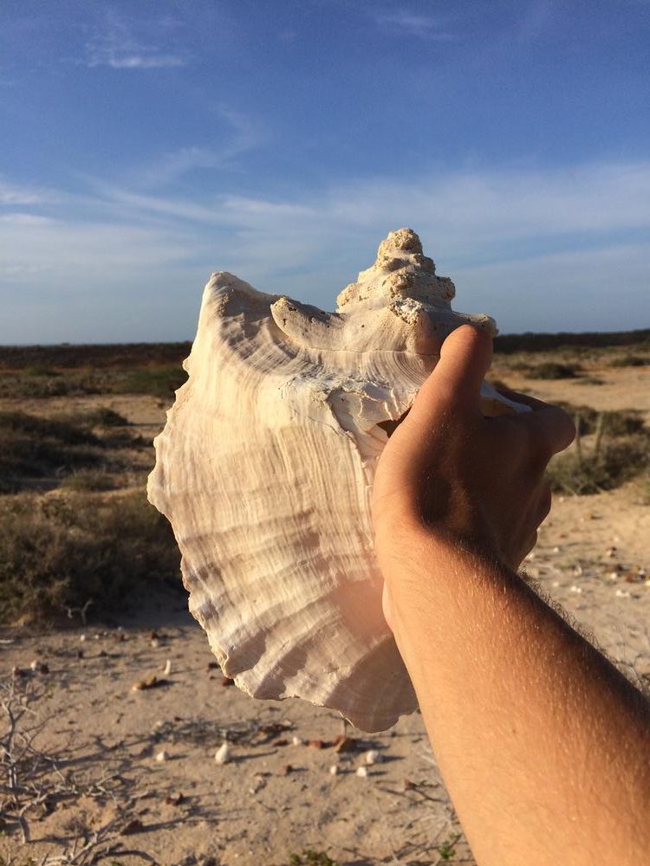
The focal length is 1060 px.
How wide should I open the fingers to get around the seashell at (301, 475)?

Looks like 17.0 centimeters.

the depth at the seashell at (301, 475)?

Looks like 46.6 centimeters.

